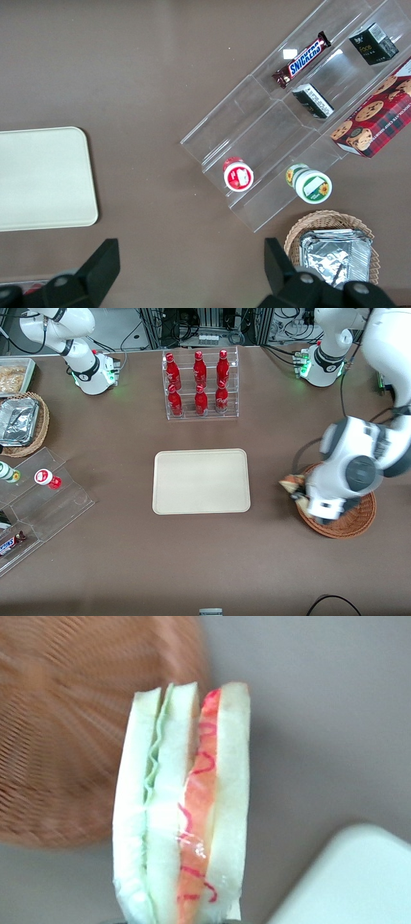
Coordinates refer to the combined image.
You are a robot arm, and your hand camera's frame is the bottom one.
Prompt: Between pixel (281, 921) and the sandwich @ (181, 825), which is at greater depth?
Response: Pixel (281, 921) lies farther out.

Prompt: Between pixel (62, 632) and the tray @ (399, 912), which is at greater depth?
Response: The tray @ (399, 912) lies farther out.

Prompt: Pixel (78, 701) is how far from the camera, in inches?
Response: 13.2 in from the camera.

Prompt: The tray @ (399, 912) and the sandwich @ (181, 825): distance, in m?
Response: About 0.354 m apart.

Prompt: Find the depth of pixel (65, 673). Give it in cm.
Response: Looks like 32.8 cm.

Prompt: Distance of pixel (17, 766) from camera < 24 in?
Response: yes

